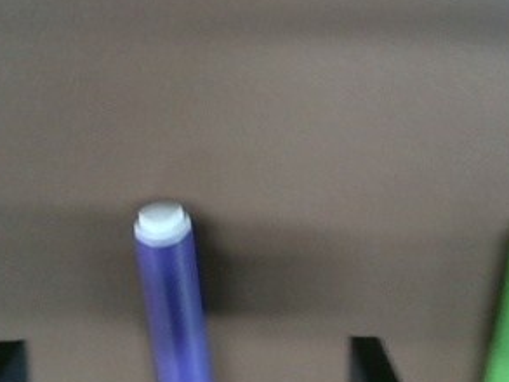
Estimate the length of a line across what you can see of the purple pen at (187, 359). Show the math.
True size ≈ 1.6 cm
Edges: (153, 364), (209, 357)
Size in pixels = √((209 - 153)² + (364 - 357)²) = 56 px
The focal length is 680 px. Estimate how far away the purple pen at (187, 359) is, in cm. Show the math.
Distance from the camera = focal length · true size / size in pixels = 680 · 1.6 / 56 = 19.4 cm
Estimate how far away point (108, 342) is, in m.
0.194
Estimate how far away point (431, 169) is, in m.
0.179
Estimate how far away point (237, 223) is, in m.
0.183
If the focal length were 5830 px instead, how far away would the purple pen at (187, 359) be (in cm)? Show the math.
Distance from the camera = focal length · true size / size in pixels = 5830 · 1.6 / 56 = 166.6 cm
